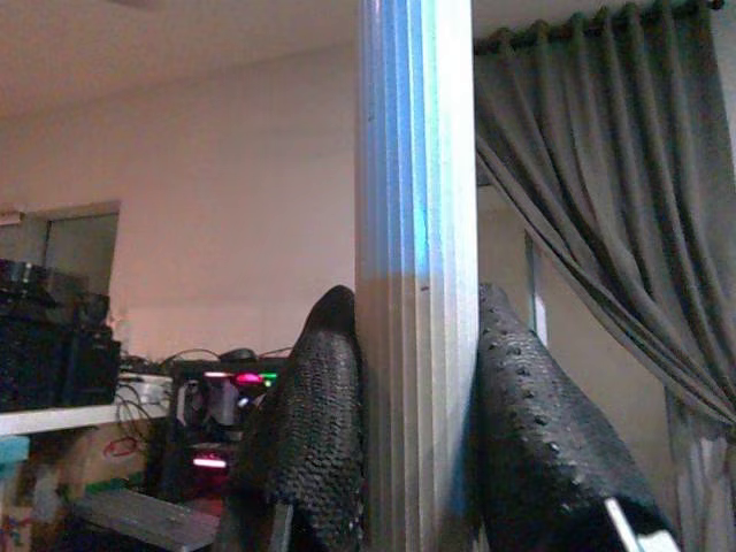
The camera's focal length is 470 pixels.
1. camera to the broom handle at (416, 173) distance pls
About 0.074 m.
2. What distance is the spot at (462, 453) from the camera at?
About 0.070 m.
3. What's the length of the vector from the spot at (462, 453) to the spot at (331, 385)?
About 0.023 m.
4. Estimate the camera's range to the spot at (331, 385).
About 0.066 m.
5. What distance separates the spot at (428, 297) from the camera?
About 0.072 m.
6. The spot at (496, 441) — depth?
About 0.062 m.
